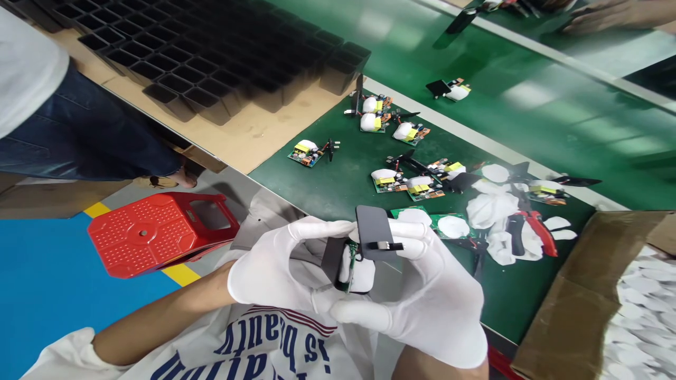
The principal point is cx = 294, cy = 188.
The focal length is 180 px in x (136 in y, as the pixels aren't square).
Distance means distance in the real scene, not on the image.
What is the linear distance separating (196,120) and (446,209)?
0.501 m

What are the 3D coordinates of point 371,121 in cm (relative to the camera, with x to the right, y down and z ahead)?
(14.2, -16.3, 32.3)

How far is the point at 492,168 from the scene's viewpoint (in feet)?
1.023

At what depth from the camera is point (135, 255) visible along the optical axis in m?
0.539

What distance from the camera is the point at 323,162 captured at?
31.6 cm

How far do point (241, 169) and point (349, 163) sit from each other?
0.635 ft

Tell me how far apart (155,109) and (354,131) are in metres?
0.385

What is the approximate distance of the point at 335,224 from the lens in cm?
15.1

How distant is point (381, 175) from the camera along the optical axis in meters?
0.294

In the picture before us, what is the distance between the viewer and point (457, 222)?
0.897 ft

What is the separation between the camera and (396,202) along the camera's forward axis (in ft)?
0.995

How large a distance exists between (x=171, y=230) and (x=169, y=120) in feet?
1.470

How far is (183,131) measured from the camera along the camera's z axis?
1.055 ft

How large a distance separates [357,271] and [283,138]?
0.287 metres

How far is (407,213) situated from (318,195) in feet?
0.471

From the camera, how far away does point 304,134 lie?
33.1cm

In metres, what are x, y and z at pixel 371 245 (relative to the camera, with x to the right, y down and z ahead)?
(0.056, 0.056, 0.127)

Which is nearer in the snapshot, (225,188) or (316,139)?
(316,139)

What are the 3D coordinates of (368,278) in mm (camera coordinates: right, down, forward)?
(59, 95, 139)
